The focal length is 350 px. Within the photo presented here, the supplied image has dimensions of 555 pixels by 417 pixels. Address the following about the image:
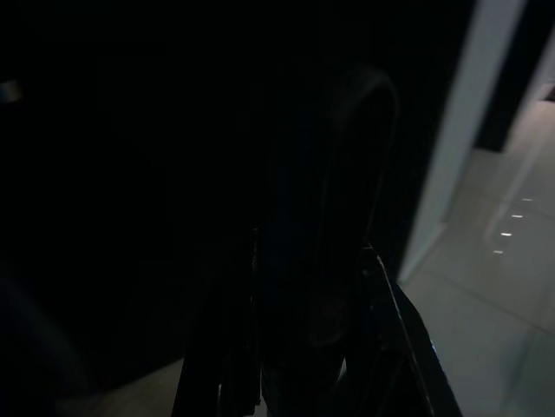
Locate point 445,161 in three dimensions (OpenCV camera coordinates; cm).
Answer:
(40.0, -12.5, 82.9)

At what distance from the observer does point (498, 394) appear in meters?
0.823

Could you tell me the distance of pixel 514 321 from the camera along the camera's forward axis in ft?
3.080

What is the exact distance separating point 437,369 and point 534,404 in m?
1.017

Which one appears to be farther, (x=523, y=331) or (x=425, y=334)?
(x=523, y=331)

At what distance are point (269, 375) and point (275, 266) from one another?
30 millimetres

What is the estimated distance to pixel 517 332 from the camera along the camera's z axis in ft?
3.009

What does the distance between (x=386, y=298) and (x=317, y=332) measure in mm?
16

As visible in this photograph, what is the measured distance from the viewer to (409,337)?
0.066 meters

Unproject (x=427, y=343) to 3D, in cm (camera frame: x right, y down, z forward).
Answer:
(2.9, 2.5, 6.7)

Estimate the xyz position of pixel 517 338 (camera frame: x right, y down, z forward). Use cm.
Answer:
(62.7, 32.8, 90.6)

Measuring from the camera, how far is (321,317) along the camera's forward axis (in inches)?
2.87

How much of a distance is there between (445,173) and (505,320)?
453 millimetres

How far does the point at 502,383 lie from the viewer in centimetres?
83.8

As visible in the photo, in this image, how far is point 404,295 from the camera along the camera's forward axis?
2.86 inches

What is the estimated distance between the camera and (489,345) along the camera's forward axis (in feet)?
2.960

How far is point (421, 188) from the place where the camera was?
2.490ft

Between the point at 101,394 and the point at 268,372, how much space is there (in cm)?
103.4

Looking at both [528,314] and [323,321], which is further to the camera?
[528,314]

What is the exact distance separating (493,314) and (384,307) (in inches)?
43.08

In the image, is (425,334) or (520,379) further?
(520,379)
